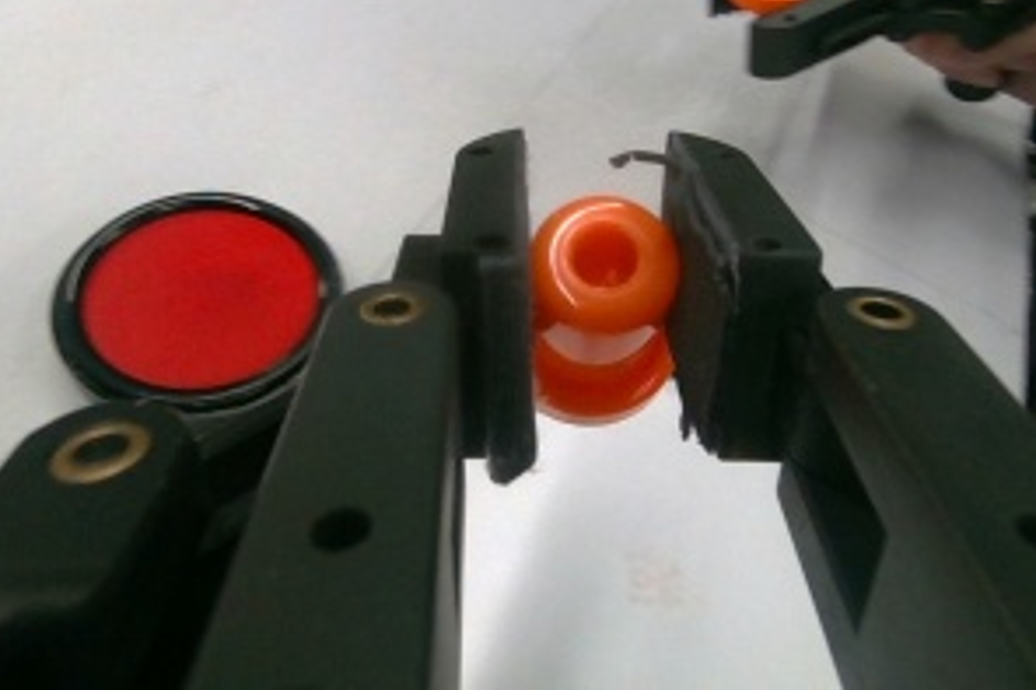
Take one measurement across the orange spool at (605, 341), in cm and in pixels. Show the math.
Actual size ≈ 3.0 cm
Edge pixels: (605, 197), (605, 422)
Apparent size = 422 - 197 = 225 px
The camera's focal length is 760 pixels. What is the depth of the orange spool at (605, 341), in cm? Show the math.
Distance = focal length * actual size / apparent size = 760 * 3.0 / 225 = 10.1 cm
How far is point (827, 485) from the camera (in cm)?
7.5
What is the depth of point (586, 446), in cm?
20.5
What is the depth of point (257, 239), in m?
0.206
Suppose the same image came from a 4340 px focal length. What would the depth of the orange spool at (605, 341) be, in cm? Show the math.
Distance = focal length * actual size / apparent size = 4340 * 3.0 / 225 = 57.9 cm
